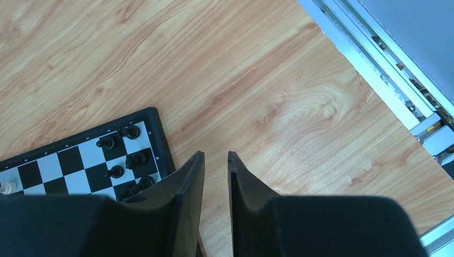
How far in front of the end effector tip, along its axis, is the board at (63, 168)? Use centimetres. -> 6.8 centimetres
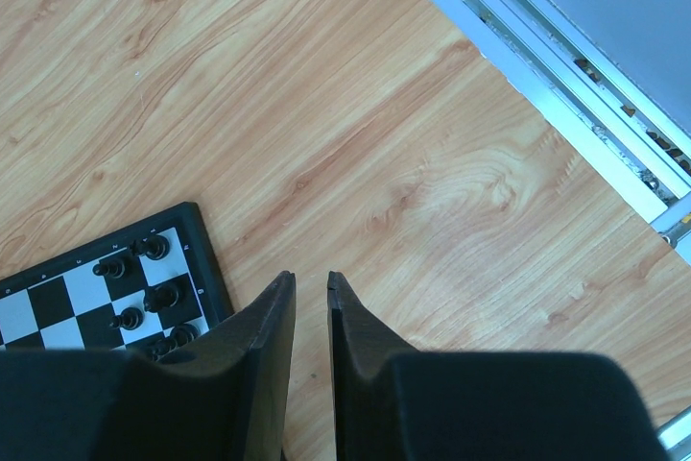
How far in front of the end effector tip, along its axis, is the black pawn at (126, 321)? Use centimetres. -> 5.2 centimetres
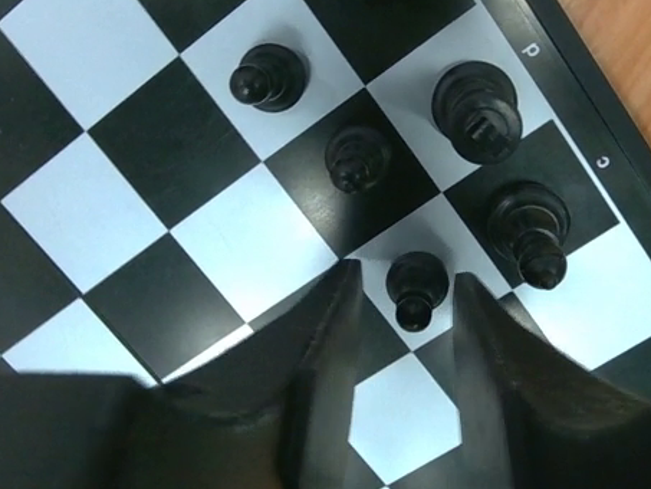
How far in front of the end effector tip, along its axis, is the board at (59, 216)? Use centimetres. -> 1.6 centimetres
